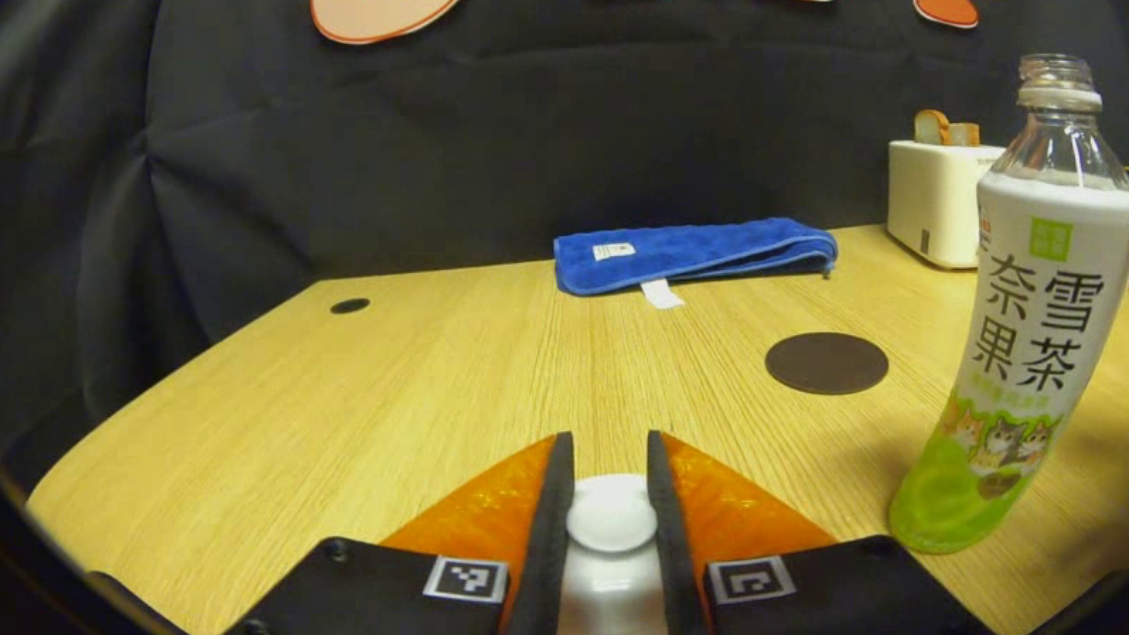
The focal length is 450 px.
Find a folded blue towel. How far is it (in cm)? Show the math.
Pixel: (689, 252)
Edges: (556, 275), (837, 254)
Size in the image = sqrt((837 - 556)^2 + (275 - 254)^2) = 282 px
Physical size ≈ 33.5 cm
Depth = focal length * physical size / size in the image = 450 * 33.5 / 282 = 53.5 cm
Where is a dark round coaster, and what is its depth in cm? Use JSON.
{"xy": [826, 362], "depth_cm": 29.9}
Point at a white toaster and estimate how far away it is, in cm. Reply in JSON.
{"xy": [941, 198], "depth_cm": 40.5}
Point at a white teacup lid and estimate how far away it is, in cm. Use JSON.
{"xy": [611, 514], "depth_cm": 9.8}
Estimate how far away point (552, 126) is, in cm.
56.9
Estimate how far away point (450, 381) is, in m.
0.34
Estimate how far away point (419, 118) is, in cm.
55.1
